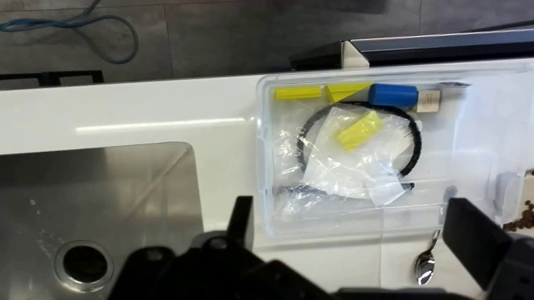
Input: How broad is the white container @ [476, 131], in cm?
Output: Something like 25.6cm.
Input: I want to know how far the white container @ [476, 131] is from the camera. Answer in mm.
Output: Roughly 543mm from the viewpoint.
